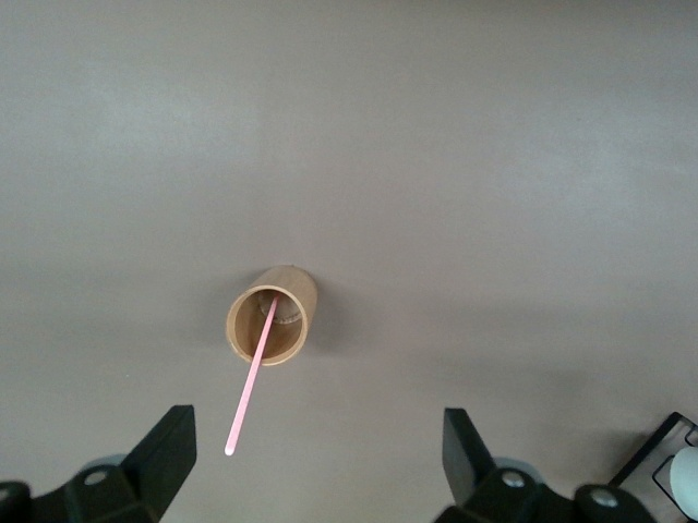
How far ahead along the tool axis is the pink chopstick from the TCP?
[1] 44 millimetres [2] 71 millimetres [3] 186 millimetres [4] 115 millimetres
=> 3
The pink chopstick, relative to the gripper: left side or right side?
[1] left [2] right
=> 1
How much more forward travel do the fingers need to be level with the tan cup?
[1] 291 millimetres [2] 173 millimetres
=> 1
what sideways move puts the gripper in line with the tan cup?
[1] 55 millimetres left [2] 55 millimetres right
=> 1
